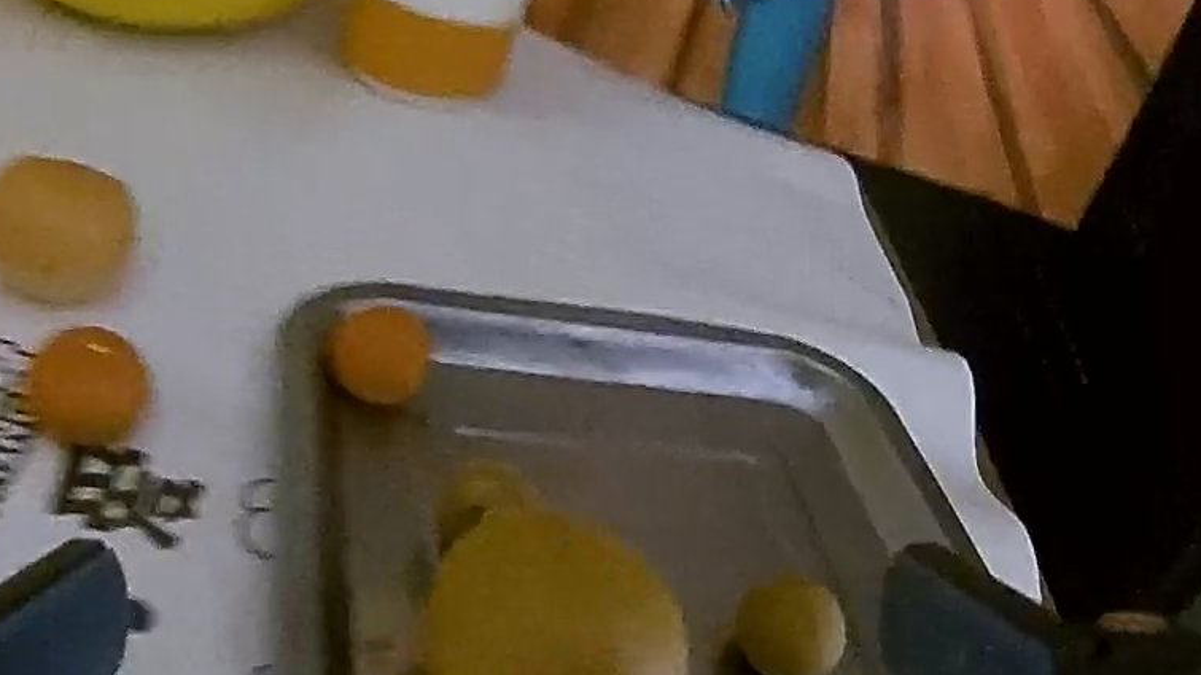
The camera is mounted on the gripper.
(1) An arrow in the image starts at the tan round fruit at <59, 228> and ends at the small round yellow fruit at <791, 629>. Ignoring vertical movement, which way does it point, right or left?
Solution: right
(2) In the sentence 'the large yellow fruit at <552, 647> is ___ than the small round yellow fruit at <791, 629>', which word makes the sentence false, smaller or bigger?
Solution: smaller
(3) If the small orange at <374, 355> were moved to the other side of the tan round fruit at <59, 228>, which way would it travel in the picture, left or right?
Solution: left
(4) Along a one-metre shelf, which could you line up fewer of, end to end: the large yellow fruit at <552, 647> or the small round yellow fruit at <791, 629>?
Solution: the large yellow fruit
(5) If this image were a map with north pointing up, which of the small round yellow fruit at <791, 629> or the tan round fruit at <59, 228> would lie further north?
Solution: the tan round fruit
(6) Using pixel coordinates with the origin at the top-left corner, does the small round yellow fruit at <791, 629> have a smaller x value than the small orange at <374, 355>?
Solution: no
